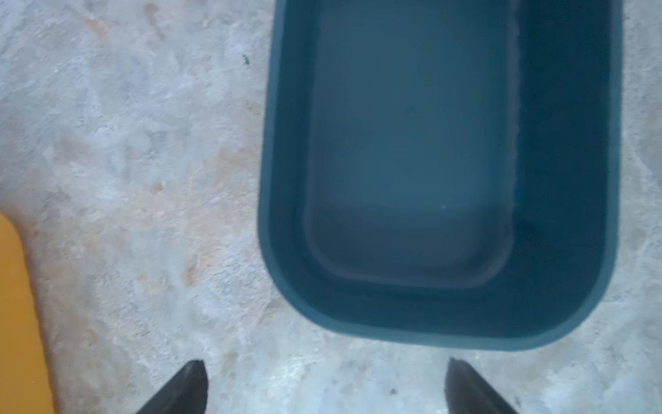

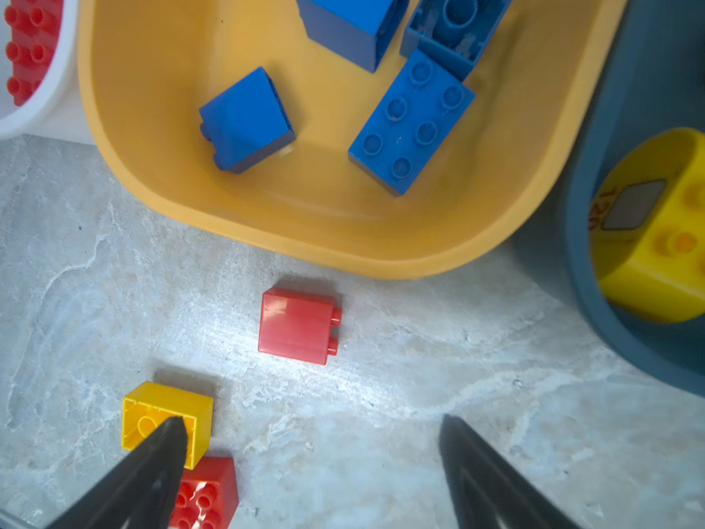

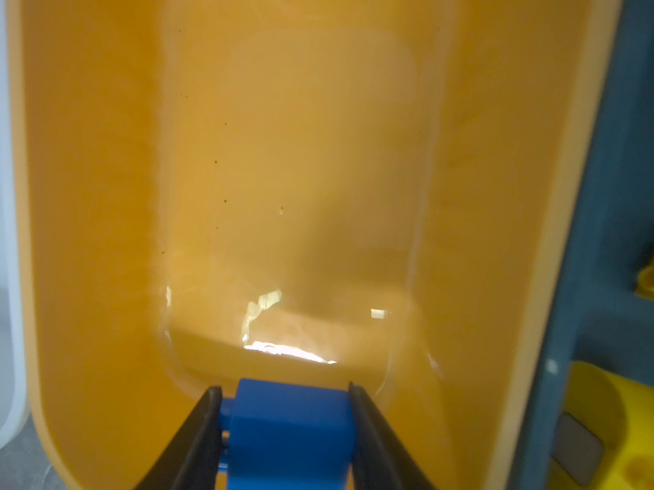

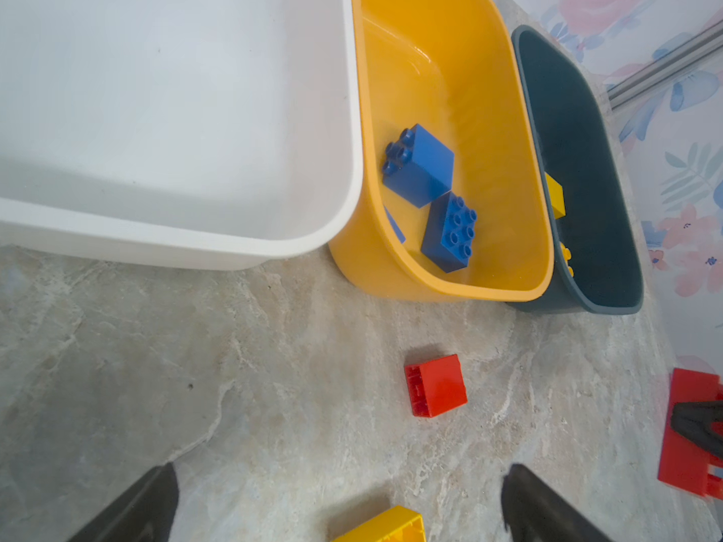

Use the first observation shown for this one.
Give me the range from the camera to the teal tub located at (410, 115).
21.2 cm

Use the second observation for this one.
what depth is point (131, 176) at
9.8 cm

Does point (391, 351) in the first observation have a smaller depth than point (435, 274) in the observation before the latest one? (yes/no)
no

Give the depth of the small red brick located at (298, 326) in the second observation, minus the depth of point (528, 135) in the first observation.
-4.5 cm

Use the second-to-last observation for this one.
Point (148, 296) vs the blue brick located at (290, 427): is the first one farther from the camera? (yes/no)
yes

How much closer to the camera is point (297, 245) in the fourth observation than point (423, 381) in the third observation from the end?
4.4 cm

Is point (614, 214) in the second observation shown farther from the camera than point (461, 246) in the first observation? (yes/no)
no

